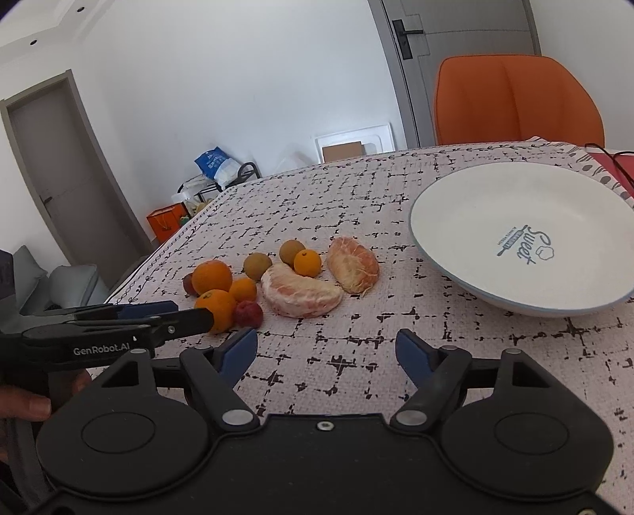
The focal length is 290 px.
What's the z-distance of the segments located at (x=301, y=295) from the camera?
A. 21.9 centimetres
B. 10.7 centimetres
A. 21.9 centimetres
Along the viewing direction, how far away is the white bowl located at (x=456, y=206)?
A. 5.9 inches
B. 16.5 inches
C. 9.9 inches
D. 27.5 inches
C. 9.9 inches
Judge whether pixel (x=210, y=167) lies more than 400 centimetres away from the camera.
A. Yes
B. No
B. No
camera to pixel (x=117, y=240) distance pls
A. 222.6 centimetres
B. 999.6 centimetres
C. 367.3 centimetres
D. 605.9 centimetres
A. 222.6 centimetres
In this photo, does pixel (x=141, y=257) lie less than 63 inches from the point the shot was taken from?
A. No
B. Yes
A. No
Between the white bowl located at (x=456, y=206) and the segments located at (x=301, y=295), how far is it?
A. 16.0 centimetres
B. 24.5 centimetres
A. 16.0 centimetres
